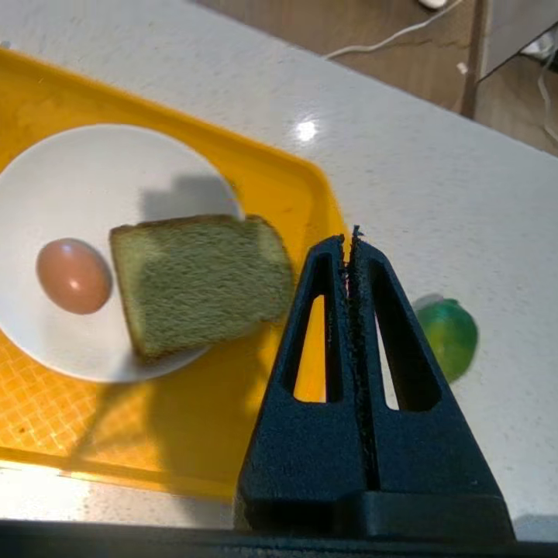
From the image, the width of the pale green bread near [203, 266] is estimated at 131 mm.
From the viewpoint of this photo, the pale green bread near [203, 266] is 388 mm away.
